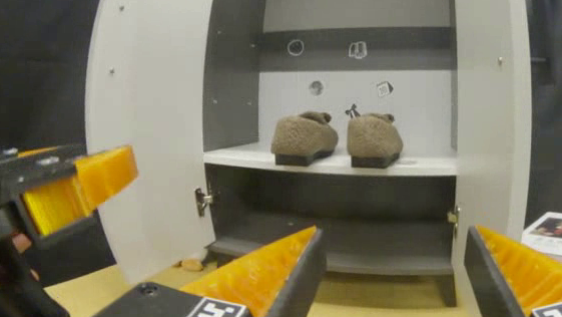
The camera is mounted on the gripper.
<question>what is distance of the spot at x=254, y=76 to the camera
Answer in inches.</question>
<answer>31.9</answer>
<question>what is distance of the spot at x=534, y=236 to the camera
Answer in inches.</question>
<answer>20.4</answer>
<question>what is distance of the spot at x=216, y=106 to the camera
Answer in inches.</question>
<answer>25.9</answer>
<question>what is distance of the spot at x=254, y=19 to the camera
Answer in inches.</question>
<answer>29.7</answer>
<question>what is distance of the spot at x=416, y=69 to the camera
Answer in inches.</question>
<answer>26.3</answer>
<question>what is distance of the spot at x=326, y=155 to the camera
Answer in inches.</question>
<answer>22.7</answer>
